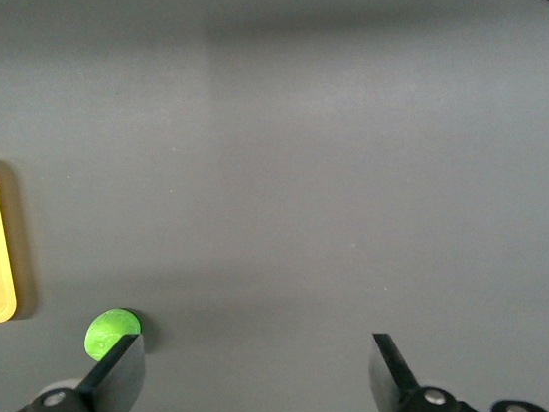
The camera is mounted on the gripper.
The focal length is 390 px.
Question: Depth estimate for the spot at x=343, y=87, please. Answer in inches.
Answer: ~22.1 inches

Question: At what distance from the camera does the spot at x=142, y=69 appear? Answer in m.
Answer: ~0.572 meters

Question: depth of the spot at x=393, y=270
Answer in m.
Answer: ~0.592 meters

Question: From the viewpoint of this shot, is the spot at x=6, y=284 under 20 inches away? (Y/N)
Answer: N

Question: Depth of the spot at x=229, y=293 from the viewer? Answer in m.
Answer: ~0.610 meters

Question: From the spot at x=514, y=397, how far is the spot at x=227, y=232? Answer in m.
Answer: ~0.532 meters

